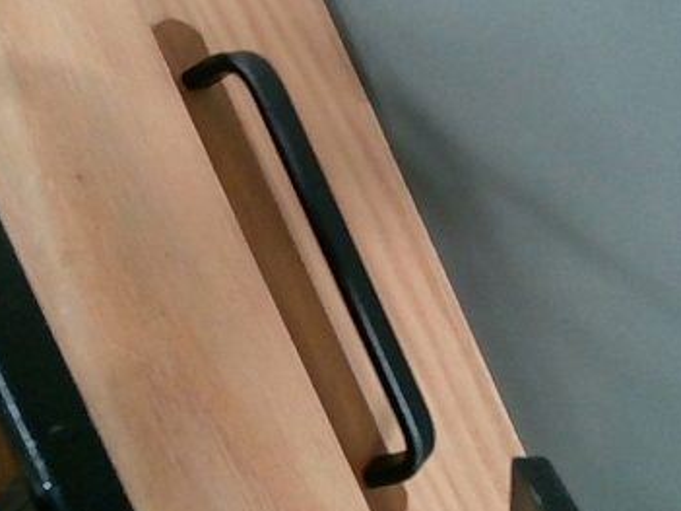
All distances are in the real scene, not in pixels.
Prompt: The spot at (610, 175) to the spot at (462, 105), how far?
Response: 0.076 m.

Prompt: Depth to the spot at (610, 175), please.
Response: 0.338 m.

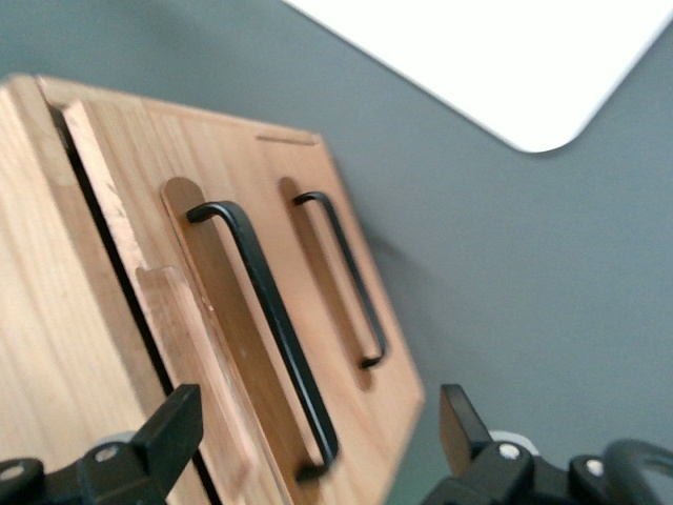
Prompt: The spot at (465, 270) to the spot at (205, 242), how far?
Response: 0.304 m.

Prompt: Depth to the spot at (345, 329), please.
Response: 0.362 m.

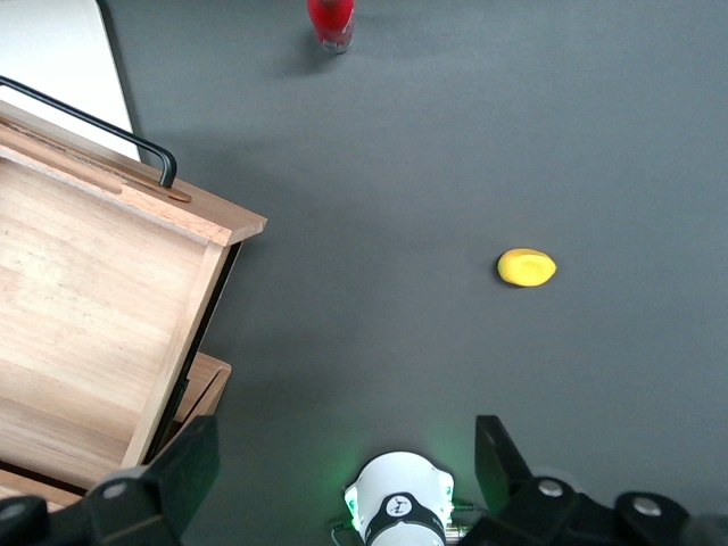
Prompt: The spot at (264, 160) to the spot at (225, 328), how far?
Response: 0.266 m.

Prompt: Depth to the spot at (455, 36), please.
Response: 0.600 m.

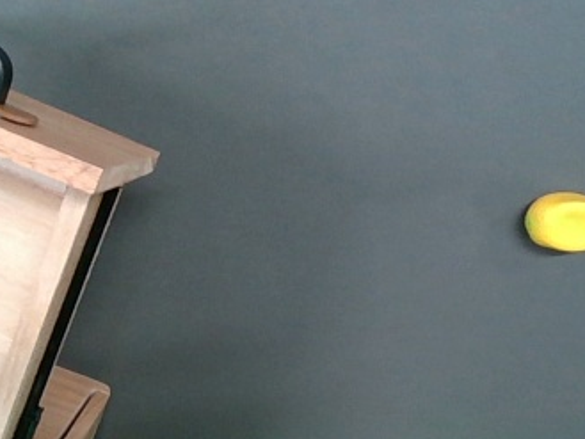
Prompt: The spot at (96, 420) to the spot at (118, 244), how far?
Response: 0.172 m.

Prompt: Depth to the spot at (224, 87), please.
Response: 0.642 m.

